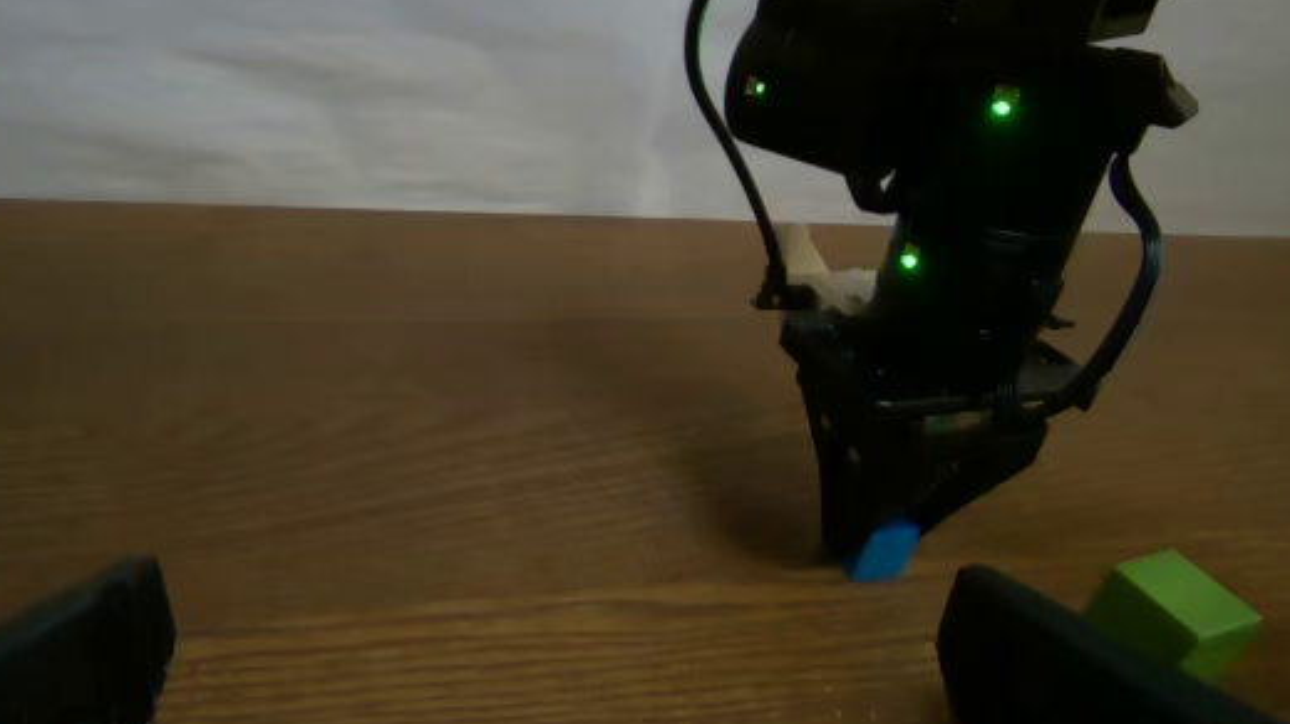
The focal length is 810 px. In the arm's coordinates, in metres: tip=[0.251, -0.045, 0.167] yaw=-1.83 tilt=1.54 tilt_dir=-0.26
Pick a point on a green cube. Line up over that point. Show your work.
Green cube: pixel (1174, 608)
Spot straight below the gripper: below the image
Gap right in the image ≈ 0.206 m
Gap up in the image ≈ 0.114 m
Image right, in the arm's axes = (cos(yaw), sin(yaw)) = (cos(-1.83), sin(-1.83)) = (-0.256, -0.967)
Image up, in the arm's axes = (-sin(yaw), cos(yaw)) = (0.967, -0.256)
Move = gap right · image right + gap up · image up = 0.206 · (-0.256, -0.967) + 0.114 · (0.967, -0.256) = (0.058, -0.228) m
New position = tip + move = (0.251, -0.045) + (0.058, -0.228) = (0.309, -0.273) m
Length of the move = √(0.058² + (-0.228)²) = 0.235 m
Lined up to begin with (within 0.02 m)? 0.235 ≥ 0.02, so no
